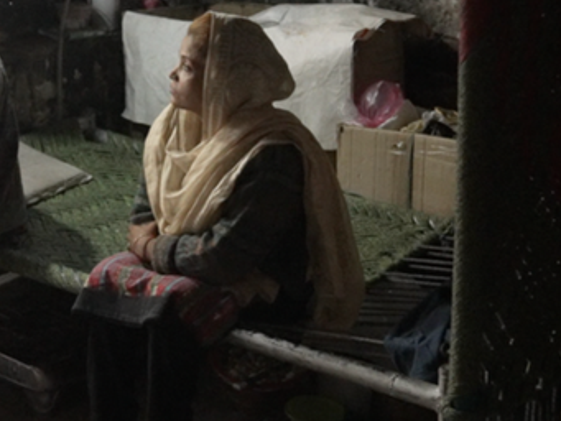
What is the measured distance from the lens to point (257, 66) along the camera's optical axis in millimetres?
3378

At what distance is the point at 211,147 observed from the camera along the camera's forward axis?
3404mm

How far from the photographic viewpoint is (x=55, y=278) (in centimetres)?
372

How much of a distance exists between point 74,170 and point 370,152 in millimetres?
1026

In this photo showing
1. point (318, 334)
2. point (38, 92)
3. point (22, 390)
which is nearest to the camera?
point (318, 334)

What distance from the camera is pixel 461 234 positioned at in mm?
2253

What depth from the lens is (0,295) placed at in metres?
4.44

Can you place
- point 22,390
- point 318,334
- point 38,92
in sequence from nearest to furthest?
point 318,334 < point 22,390 < point 38,92

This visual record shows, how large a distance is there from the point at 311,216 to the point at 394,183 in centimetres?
95

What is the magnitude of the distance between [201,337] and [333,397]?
0.57 meters

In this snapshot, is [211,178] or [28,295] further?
[28,295]

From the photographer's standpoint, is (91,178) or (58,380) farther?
(91,178)

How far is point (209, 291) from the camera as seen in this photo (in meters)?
3.38

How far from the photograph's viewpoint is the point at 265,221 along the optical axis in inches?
131

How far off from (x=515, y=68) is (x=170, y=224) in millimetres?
1491

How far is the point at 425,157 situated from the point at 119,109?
1596 millimetres

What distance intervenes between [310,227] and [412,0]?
67.3 inches

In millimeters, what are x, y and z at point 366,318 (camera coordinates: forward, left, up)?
(3559, -222, -282)

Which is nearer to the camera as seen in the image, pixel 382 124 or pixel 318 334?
pixel 318 334

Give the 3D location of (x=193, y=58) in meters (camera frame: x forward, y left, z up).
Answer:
(3.41, 0.22, 0.39)

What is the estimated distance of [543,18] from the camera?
7.24ft

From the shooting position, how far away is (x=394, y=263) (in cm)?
390

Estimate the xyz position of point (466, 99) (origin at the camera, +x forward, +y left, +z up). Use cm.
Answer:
(215, -29, 18)
